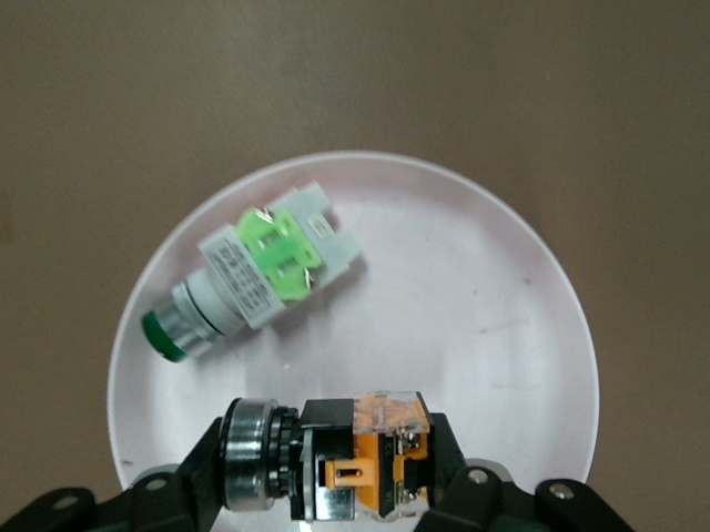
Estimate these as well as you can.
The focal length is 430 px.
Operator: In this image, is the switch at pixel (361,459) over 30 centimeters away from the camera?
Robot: no
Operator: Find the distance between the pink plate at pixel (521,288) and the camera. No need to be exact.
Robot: 18 centimeters
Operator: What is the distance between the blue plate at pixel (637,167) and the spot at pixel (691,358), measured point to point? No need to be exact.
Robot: I don't see the blue plate anywhere in the frame.
